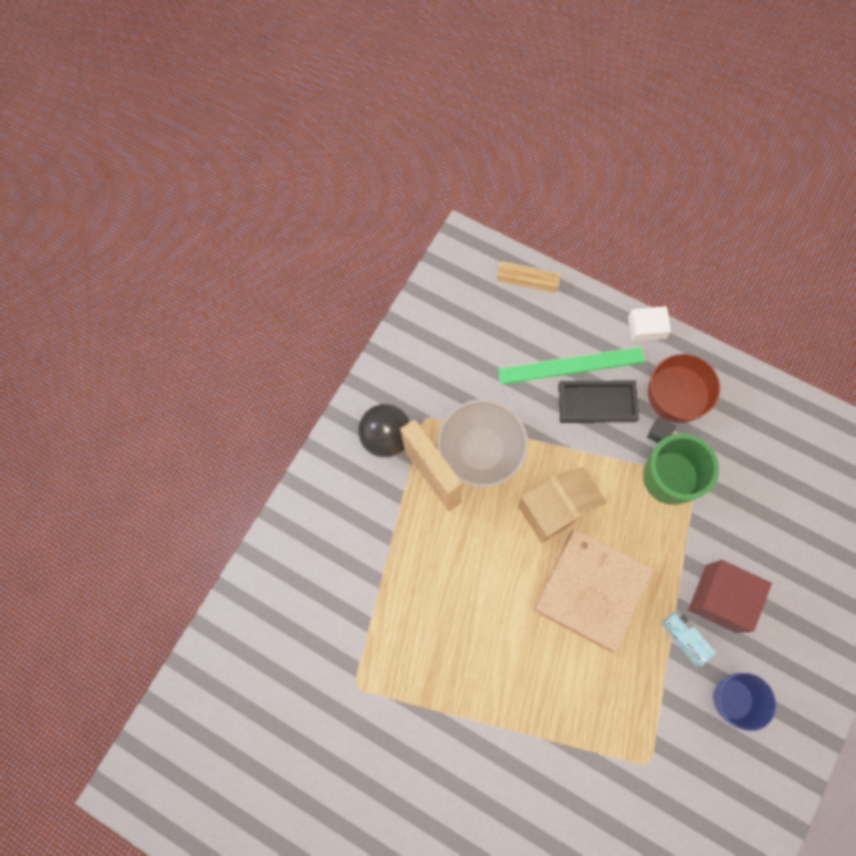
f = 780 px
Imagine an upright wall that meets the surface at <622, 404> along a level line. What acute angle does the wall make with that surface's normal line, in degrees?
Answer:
1
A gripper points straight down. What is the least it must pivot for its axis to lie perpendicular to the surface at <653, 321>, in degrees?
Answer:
0
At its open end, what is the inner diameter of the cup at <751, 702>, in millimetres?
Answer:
49
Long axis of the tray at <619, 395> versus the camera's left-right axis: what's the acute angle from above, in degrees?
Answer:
0
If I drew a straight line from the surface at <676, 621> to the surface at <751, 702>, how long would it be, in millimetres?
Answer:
104
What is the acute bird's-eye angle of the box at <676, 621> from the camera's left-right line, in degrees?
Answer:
52
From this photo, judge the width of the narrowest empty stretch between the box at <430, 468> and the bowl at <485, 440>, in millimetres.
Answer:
5
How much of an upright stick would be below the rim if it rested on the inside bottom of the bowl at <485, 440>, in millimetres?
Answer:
25
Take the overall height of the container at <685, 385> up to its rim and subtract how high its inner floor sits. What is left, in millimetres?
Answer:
27
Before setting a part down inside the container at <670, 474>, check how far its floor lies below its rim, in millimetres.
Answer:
47
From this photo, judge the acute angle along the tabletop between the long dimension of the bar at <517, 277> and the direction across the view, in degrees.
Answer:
14
